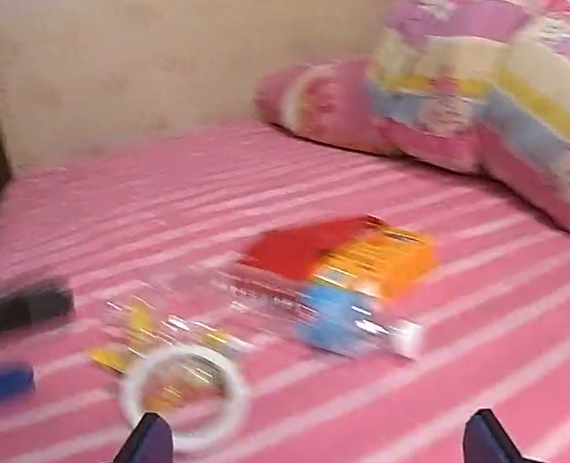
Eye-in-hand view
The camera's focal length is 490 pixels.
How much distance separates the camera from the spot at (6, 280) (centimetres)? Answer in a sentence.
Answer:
The estimated depth of the spot at (6, 280) from the camera is 69.3 centimeters.
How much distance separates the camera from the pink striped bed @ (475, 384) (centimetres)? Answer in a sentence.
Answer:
The estimated depth of the pink striped bed @ (475, 384) from the camera is 38.2 centimeters.
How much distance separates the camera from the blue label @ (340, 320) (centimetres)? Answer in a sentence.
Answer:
The estimated depth of the blue label @ (340, 320) from the camera is 42.5 centimeters.
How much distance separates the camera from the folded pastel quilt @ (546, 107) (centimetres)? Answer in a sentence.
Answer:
The estimated depth of the folded pastel quilt @ (546, 107) from the camera is 61.9 centimeters.
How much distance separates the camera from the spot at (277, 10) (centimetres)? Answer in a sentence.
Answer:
The estimated depth of the spot at (277, 10) from the camera is 186.7 centimeters.
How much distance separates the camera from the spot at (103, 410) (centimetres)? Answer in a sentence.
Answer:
The estimated depth of the spot at (103, 410) from the camera is 40.1 centimeters.
